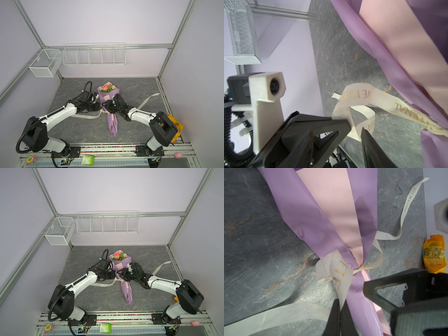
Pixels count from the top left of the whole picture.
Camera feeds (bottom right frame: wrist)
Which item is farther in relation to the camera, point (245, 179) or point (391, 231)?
point (391, 231)

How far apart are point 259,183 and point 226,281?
14.1cm

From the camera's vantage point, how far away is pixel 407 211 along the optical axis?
35.8 centimetres

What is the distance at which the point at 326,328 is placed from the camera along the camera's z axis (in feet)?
0.202

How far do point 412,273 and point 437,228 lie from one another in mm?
52

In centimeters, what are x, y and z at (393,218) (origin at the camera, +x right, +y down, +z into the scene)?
(19.7, -10.8, 31.8)

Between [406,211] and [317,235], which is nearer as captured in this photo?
[317,235]

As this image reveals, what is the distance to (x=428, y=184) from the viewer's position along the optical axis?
1.399 ft

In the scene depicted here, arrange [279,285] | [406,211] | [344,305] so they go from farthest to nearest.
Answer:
[406,211]
[279,285]
[344,305]

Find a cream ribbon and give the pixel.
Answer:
(341, 278)

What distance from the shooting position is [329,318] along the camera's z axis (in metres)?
0.069

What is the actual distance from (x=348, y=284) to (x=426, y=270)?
9.6 cm

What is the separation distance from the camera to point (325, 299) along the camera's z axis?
207mm

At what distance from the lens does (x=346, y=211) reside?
142 millimetres

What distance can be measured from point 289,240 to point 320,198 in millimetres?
87

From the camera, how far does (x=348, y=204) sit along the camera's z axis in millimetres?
139

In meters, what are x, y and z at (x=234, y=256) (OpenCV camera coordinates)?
(-0.144, 0.006, 0.137)

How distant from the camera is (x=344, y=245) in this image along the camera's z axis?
155 mm
